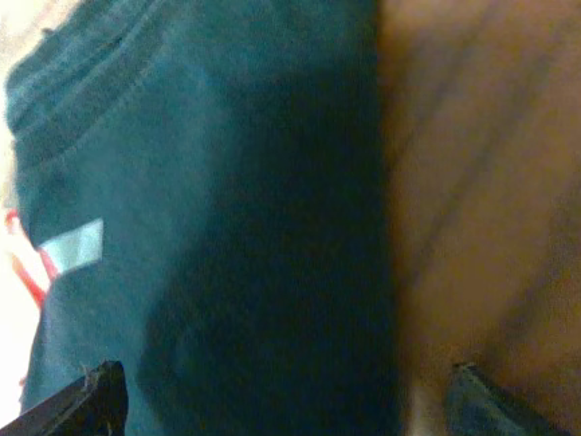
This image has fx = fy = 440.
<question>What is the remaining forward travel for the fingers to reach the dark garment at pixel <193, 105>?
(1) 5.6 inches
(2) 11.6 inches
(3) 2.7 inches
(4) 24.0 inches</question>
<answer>3</answer>
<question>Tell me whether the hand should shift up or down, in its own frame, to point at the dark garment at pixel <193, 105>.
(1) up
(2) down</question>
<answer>1</answer>
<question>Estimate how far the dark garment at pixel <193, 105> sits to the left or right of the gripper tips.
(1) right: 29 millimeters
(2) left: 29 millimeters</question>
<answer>2</answer>
